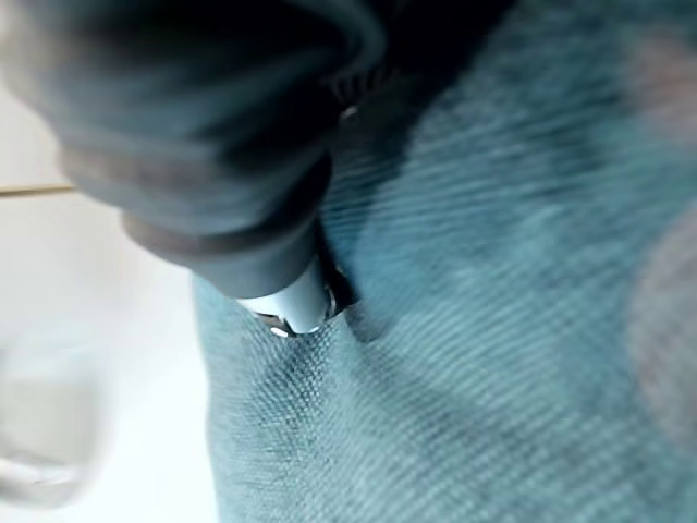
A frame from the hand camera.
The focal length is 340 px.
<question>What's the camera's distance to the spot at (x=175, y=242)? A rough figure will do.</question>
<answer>8 centimetres or so.</answer>
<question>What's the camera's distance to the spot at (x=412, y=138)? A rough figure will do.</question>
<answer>7 centimetres or so.</answer>
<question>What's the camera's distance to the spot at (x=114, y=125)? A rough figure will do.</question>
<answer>7 centimetres or so.</answer>
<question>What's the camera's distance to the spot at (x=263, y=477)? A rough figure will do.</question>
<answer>12 centimetres or so.</answer>
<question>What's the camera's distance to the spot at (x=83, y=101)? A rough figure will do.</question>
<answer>7 centimetres or so.</answer>
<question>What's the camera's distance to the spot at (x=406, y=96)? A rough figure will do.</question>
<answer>7 centimetres or so.</answer>
